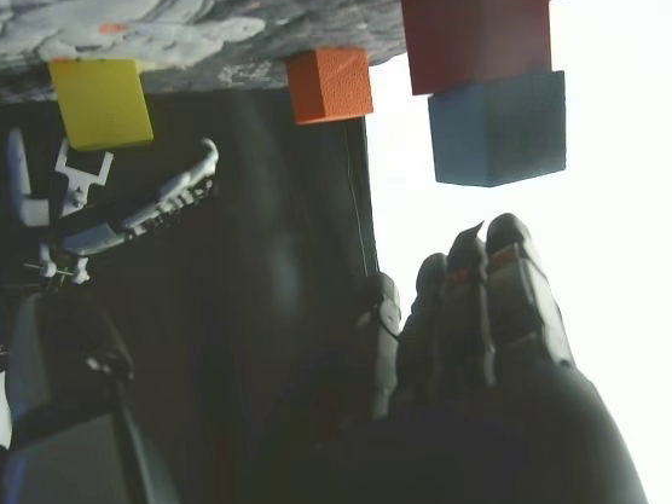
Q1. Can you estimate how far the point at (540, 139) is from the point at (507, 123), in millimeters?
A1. 25 mm

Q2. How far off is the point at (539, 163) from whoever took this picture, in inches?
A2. 8.5 in

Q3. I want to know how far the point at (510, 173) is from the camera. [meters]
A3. 0.214 m

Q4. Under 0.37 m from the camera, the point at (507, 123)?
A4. yes

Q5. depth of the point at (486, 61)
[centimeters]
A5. 19.2 cm

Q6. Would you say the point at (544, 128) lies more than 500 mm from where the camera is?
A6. no

